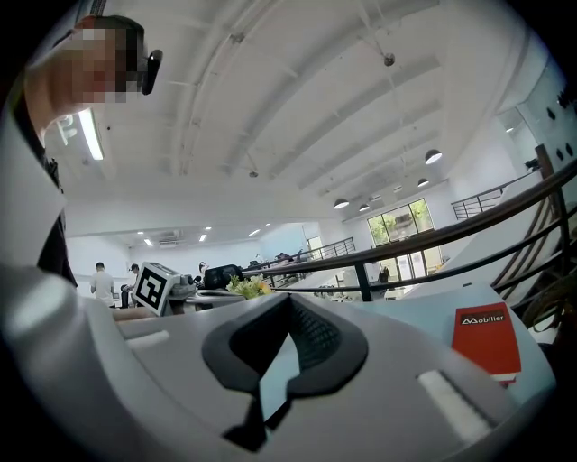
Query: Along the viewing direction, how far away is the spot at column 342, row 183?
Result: 546.3 cm
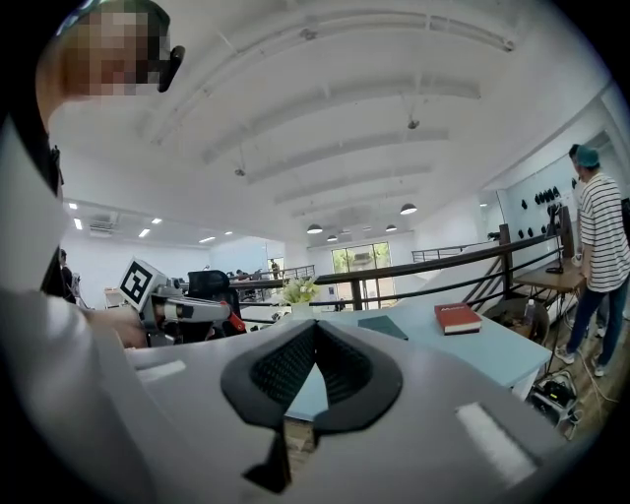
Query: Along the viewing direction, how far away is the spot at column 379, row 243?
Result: 693.9 cm
